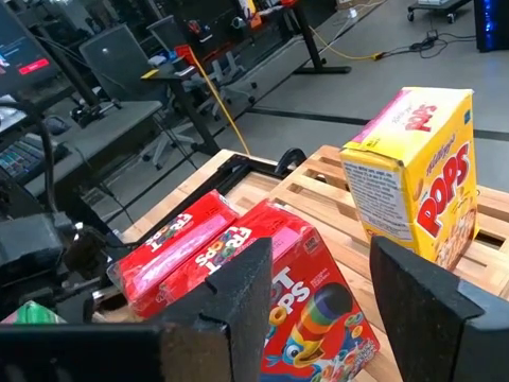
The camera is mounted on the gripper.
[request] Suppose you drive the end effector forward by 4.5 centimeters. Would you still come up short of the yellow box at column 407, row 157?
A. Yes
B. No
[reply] A
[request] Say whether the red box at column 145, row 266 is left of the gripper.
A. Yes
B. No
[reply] A
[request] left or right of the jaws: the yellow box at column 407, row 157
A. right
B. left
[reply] A
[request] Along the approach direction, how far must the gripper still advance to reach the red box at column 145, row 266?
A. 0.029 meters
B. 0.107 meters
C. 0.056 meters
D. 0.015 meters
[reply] C
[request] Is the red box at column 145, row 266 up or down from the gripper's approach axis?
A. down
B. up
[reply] A
